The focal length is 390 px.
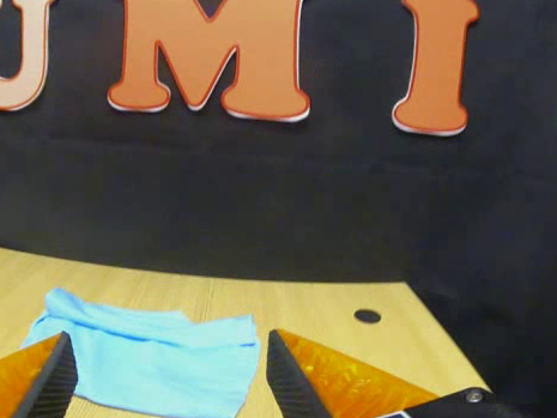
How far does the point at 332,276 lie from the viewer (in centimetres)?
76.1

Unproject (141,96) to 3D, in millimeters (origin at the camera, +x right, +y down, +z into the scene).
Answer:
(-229, -221, 604)

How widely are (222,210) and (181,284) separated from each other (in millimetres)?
175

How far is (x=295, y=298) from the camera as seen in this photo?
688 mm

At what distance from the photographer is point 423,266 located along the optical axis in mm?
766

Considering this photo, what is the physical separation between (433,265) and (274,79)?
0.527 meters

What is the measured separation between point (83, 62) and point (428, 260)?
2.648 ft

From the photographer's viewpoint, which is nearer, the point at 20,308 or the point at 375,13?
the point at 20,308

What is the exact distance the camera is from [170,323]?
540 mm

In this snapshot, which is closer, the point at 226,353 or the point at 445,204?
the point at 226,353

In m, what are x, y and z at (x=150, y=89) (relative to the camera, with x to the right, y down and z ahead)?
(-0.212, -0.234, 0.601)

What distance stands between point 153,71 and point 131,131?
130 millimetres

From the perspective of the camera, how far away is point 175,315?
562mm

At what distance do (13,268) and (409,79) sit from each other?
0.850 meters

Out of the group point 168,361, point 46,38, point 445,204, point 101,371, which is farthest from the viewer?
point 445,204

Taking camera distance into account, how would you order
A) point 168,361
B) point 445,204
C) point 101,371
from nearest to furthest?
point 101,371 < point 168,361 < point 445,204

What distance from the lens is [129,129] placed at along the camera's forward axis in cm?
62.9

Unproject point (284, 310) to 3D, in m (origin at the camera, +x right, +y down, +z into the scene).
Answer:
(0.018, 0.196, 0.640)

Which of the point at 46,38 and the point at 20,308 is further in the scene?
the point at 46,38

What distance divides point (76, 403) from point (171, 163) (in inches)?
18.61

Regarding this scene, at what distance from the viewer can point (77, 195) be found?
669 millimetres

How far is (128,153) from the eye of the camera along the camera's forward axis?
25.39 inches

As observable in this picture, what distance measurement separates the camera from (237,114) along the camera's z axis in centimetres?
63.1
